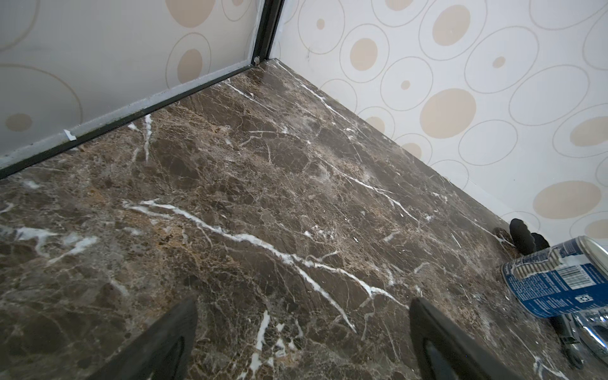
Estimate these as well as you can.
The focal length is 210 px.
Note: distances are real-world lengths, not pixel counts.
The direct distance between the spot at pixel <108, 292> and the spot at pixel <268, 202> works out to 14.9 cm.
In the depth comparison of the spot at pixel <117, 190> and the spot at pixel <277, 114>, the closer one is the spot at pixel <117, 190>.
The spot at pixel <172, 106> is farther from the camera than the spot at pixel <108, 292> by 12.5 cm.
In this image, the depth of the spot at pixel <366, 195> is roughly 33.8 cm.
